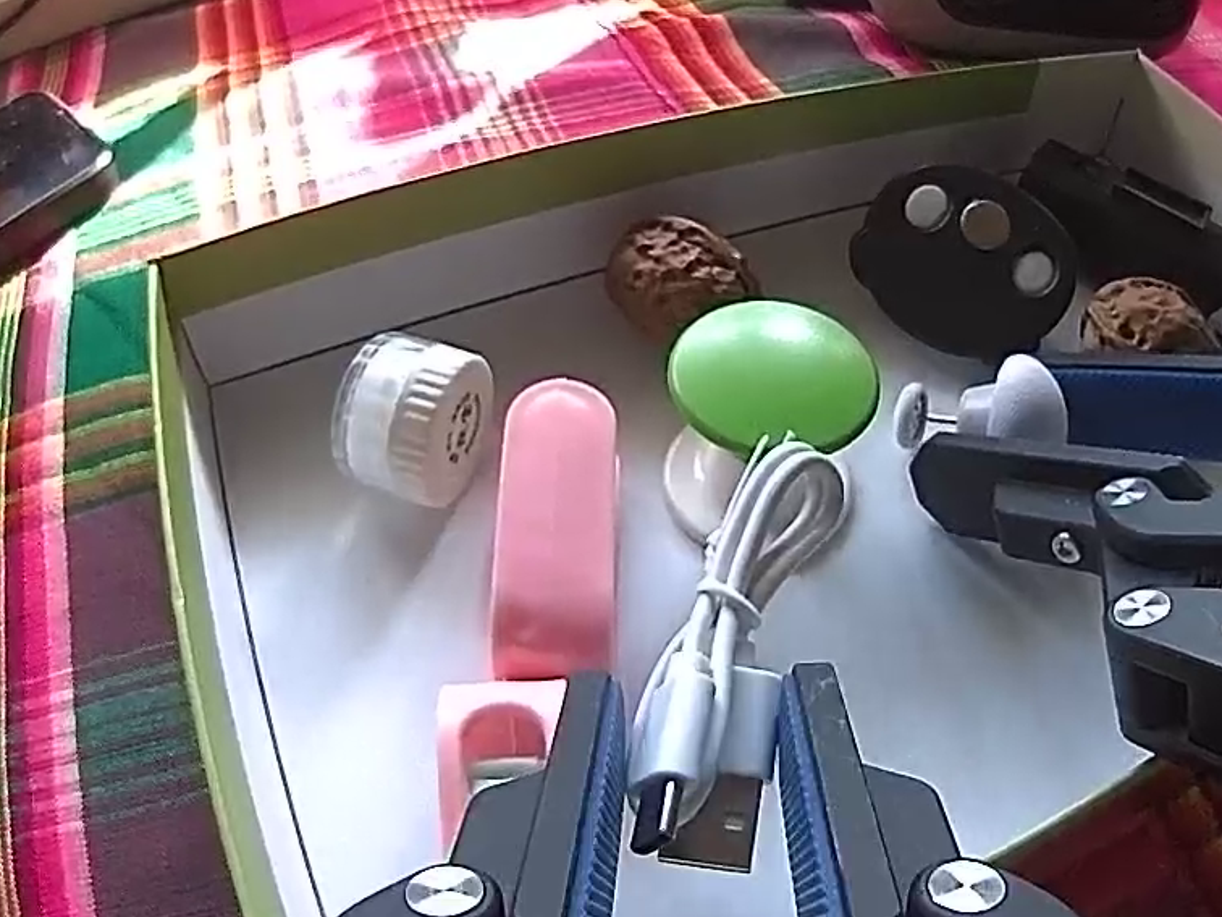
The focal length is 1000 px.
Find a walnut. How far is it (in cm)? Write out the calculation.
Position in the image: (674, 267)
Edges: (615, 304), (730, 242)
Span in the image = sqrt((730 - 615)**2 + (304 - 242)**2) = 131 px
Real span ~ 2.4 cm
Distance = focal length * real span / span in the image = 1000 * 2.4 / 131 = 18.3 cm
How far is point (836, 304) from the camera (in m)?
0.208
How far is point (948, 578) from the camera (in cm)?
16.8
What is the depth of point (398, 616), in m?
0.157
